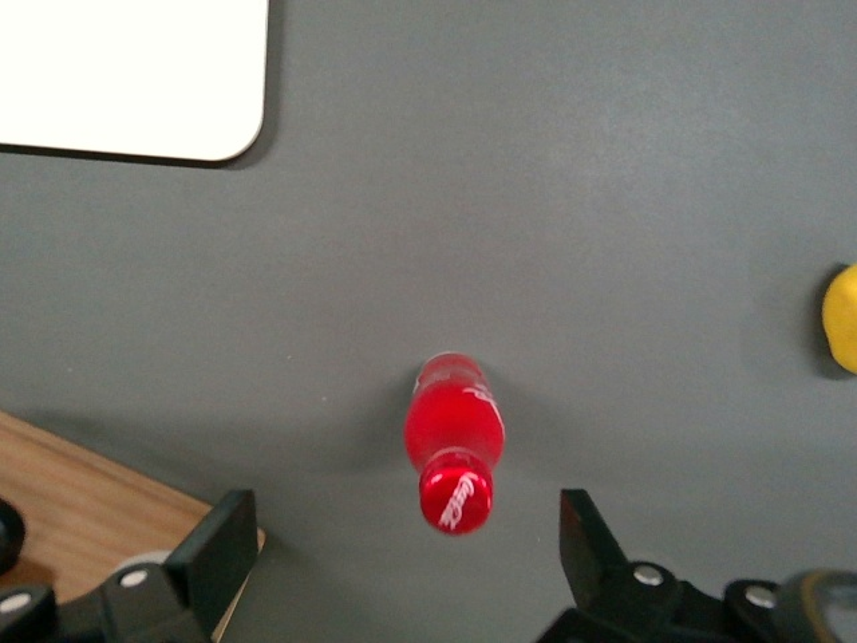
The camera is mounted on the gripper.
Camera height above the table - 0.363 metres
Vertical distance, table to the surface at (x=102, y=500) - 0.047 metres
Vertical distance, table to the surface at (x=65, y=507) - 0.066 metres
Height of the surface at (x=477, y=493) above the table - 0.185 metres
